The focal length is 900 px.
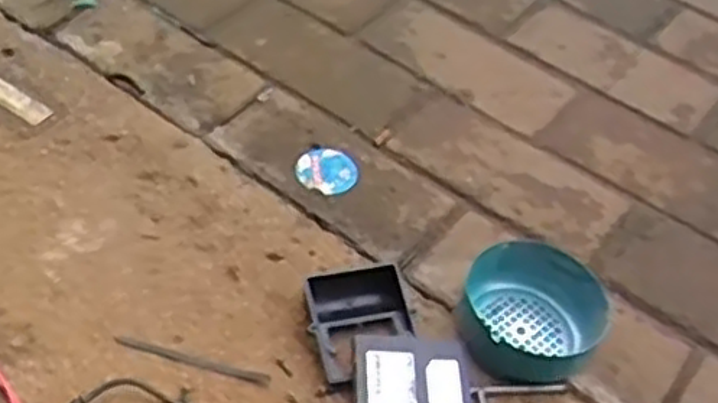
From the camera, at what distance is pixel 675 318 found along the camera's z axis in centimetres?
105.7

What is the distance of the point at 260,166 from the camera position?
111.9 centimetres

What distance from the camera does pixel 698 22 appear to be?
1.642 metres

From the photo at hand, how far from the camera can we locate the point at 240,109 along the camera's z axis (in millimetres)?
1185

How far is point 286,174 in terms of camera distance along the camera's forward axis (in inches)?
43.83

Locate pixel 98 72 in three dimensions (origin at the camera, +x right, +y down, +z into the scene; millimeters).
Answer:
(-354, -175, 1194)

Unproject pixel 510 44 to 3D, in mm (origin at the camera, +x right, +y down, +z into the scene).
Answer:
(235, -246, 1430)

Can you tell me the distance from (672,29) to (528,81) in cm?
37.2

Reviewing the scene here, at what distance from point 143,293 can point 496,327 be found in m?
0.393

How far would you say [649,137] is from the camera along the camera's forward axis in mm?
1322

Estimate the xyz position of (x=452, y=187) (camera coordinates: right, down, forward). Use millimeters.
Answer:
(119, -18, 1165)

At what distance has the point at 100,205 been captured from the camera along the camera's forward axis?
102.4 cm

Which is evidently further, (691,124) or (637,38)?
(637,38)

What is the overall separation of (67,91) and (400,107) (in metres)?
0.460

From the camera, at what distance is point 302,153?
1146 mm

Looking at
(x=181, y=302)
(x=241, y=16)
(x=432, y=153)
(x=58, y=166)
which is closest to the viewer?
(x=181, y=302)

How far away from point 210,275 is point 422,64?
0.522 meters

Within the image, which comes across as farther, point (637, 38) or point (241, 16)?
point (637, 38)

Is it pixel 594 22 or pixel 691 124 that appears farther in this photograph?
pixel 594 22

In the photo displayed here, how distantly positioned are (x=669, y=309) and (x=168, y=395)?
1.890 ft

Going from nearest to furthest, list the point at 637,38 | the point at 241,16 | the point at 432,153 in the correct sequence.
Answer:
1. the point at 432,153
2. the point at 241,16
3. the point at 637,38

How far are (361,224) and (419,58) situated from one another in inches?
14.81

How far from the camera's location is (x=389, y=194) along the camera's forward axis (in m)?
1.112
